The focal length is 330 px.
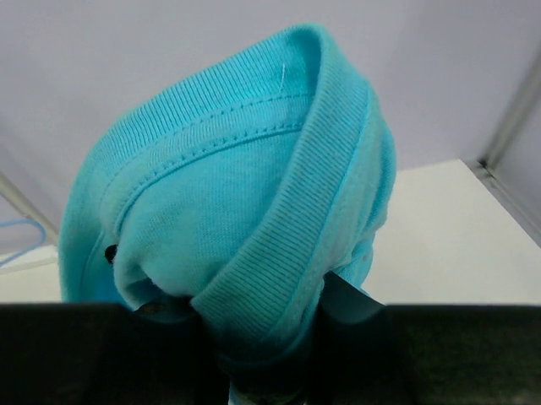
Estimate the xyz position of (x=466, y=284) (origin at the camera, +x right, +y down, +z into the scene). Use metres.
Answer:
(0.337, 0.138, 0.566)

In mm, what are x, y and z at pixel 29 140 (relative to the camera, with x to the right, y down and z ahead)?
(-377, -101, 506)

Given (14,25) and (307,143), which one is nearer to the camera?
(307,143)

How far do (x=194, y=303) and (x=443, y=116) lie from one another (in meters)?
0.705

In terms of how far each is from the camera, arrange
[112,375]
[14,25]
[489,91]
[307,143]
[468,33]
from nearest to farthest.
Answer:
[112,375], [307,143], [14,25], [468,33], [489,91]

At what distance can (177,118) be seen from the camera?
8.3 cm

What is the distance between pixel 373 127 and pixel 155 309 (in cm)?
6.9

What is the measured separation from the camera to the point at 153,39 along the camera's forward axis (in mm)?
437

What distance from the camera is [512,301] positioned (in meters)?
0.540

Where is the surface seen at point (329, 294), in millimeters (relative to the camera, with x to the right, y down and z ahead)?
(15, 23, 85)

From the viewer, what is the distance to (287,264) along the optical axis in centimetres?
7.2

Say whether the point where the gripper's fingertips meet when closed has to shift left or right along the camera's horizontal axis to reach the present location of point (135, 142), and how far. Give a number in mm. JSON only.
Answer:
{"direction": "left", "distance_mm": 33}

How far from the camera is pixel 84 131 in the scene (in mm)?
514

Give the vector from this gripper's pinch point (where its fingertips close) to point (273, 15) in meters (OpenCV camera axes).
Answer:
(0.004, -0.279, 0.297)

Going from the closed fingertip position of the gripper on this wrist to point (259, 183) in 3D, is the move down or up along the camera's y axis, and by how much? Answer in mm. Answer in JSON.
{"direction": "up", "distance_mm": 25}

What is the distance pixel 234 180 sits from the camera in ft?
0.260

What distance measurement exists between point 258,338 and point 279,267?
1.6 centimetres

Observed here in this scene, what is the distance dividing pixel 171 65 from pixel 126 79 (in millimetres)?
68

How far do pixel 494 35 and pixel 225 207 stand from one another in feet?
2.170

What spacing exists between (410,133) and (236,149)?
2.197ft

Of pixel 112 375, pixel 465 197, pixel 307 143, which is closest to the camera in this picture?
pixel 112 375

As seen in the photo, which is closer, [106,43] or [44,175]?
[106,43]

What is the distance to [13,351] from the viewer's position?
0.031 m

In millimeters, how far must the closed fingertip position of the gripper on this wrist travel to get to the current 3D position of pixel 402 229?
565

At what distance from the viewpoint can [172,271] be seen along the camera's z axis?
0.271 ft

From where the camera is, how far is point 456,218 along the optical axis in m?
0.659

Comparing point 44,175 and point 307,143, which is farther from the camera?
point 44,175
